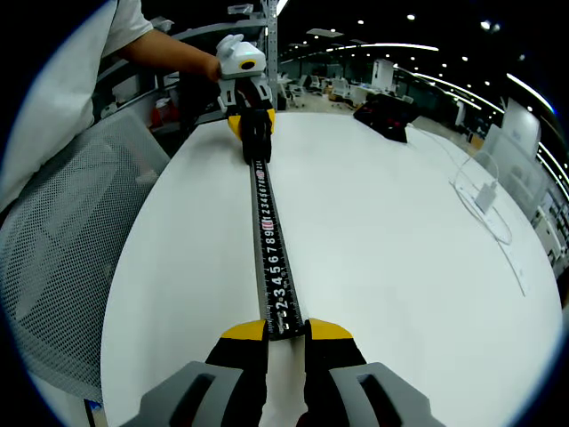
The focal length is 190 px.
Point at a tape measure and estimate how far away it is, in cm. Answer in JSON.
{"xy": [276, 282], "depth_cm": 14.1}
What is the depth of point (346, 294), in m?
0.142
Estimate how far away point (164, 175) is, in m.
0.273
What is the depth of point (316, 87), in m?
4.022
